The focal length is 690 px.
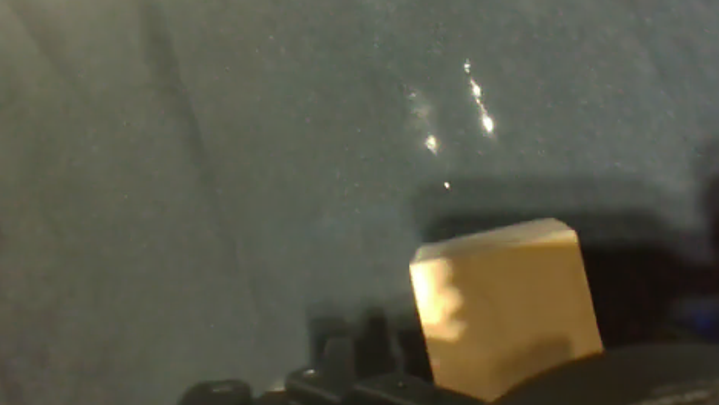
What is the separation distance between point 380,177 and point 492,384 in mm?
101

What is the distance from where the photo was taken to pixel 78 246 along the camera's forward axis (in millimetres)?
314

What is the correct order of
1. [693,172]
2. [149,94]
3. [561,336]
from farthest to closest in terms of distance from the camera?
1. [149,94]
2. [693,172]
3. [561,336]

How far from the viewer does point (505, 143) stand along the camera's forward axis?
288 mm

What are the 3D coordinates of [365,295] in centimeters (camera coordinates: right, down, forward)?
(0.3, 4.0, 29.9)

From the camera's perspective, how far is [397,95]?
0.29m

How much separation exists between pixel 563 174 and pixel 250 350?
15.4 cm

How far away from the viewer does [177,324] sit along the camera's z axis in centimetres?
31.0

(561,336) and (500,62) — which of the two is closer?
(561,336)

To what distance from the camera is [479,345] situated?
0.771 feet

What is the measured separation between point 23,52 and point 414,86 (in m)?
0.18

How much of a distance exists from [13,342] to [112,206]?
0.252 ft

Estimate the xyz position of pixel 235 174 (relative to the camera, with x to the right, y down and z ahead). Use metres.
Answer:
(-0.054, -0.012, 0.304)

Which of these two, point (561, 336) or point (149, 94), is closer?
point (561, 336)

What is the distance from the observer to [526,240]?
9.21 inches

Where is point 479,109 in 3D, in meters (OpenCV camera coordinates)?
(0.050, -0.039, 0.289)

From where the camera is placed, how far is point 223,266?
0.31 meters

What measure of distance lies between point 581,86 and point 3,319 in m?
0.27

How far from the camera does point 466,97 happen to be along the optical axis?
0.950 ft

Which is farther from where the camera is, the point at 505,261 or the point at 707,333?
the point at 707,333

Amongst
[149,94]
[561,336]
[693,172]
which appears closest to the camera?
[561,336]

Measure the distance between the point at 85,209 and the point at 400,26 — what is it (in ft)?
0.53

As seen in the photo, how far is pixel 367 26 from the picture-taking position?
0.965 feet
